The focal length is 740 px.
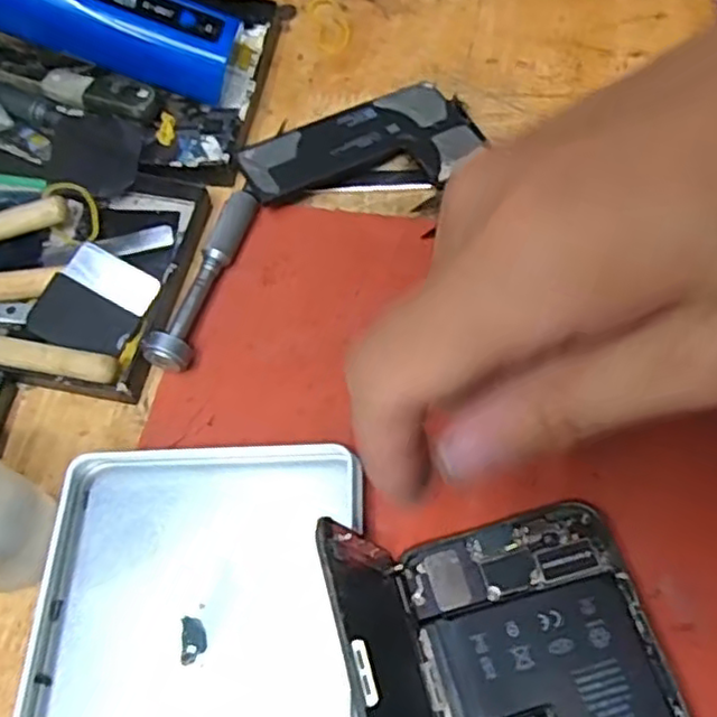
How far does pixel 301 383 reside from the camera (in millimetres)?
277

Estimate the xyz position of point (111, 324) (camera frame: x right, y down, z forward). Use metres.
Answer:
(-0.096, -0.013, 0.288)

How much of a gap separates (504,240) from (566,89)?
227mm

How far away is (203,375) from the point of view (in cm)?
28.3

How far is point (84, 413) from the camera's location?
285 mm

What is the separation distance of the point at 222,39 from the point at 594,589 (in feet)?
0.863

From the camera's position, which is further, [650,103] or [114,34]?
[114,34]

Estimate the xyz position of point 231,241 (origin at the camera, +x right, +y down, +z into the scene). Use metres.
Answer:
(-0.052, -0.047, 0.302)

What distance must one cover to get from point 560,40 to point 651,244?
0.821ft

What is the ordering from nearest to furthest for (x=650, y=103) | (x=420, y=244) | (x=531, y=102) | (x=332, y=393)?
1. (x=650, y=103)
2. (x=332, y=393)
3. (x=420, y=244)
4. (x=531, y=102)

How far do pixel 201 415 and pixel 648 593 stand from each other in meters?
0.163

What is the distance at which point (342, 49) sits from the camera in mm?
358

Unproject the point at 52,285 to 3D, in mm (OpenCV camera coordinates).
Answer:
(-120, -29, 292)

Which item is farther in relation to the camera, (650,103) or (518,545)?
(518,545)

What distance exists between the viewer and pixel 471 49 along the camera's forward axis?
0.352 meters

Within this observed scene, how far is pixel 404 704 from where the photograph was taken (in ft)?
0.699

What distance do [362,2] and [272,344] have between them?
197mm

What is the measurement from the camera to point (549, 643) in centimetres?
22.4

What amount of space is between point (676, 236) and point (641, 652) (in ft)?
0.456

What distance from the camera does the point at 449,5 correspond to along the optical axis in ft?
1.203

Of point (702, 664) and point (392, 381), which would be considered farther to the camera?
point (702, 664)

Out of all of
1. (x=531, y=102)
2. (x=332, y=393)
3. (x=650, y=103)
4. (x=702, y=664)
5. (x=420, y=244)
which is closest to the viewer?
(x=650, y=103)

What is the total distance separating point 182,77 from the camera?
1.072 feet
